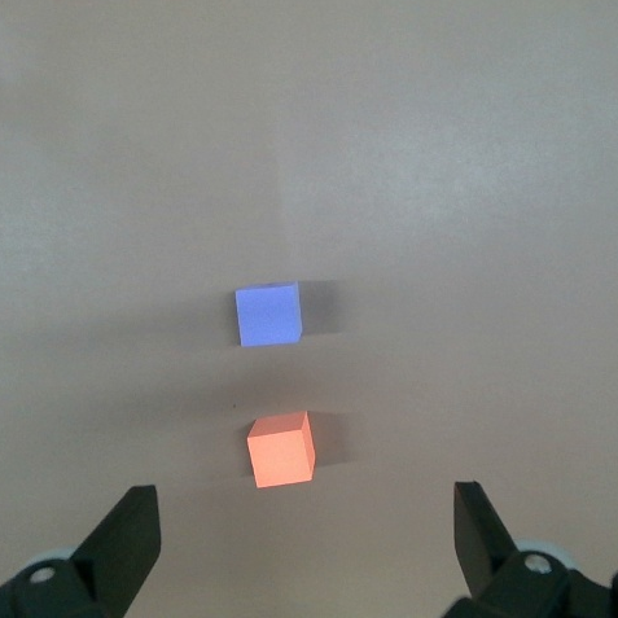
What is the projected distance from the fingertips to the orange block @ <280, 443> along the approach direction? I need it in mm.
369 mm
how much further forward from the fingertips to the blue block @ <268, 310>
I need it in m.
0.364 m
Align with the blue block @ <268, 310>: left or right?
left
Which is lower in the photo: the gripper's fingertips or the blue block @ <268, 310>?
the gripper's fingertips
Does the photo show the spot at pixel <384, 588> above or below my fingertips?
below
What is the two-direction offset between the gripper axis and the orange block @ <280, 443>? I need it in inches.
left by 2.0 in; down by 5.1 in
